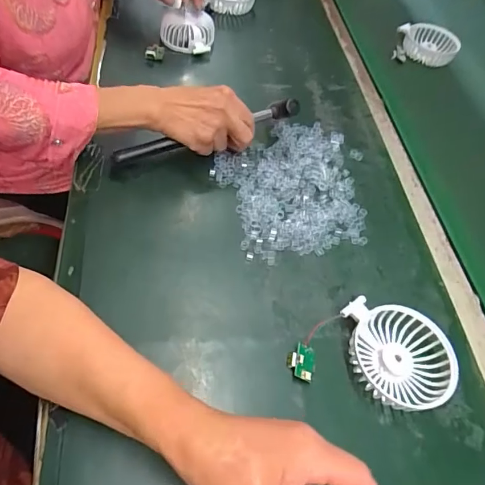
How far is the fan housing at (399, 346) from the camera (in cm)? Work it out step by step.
Edge pixels: (348, 354), (456, 354)
Actual size ≈ 10.1 cm
Apparent size = 456 - 348 = 108 px
Focal length ≈ 420 px
Distance = focal length * actual size / apparent size = 420 * 10.1 / 108 = 39.3 cm
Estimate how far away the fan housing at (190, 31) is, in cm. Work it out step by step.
Edge pixels: (159, 31), (214, 31)
Actual size ≈ 8.9 cm
Apparent size = 214 - 159 = 55 px
Distance = focal length * actual size / apparent size = 420 * 8.9 / 55 = 68.0 cm
